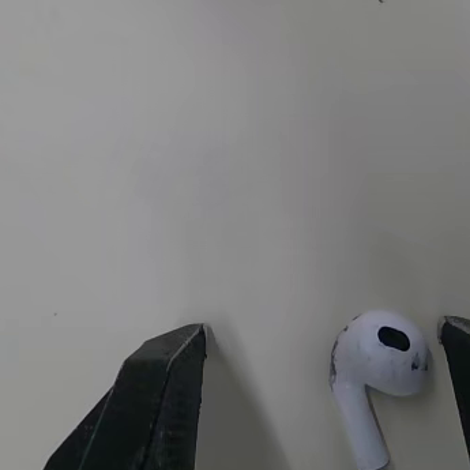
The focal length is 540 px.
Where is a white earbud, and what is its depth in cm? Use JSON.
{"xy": [376, 369], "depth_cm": 9.7}
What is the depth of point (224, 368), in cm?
10.3
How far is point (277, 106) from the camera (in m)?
0.103
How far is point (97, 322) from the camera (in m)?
0.103
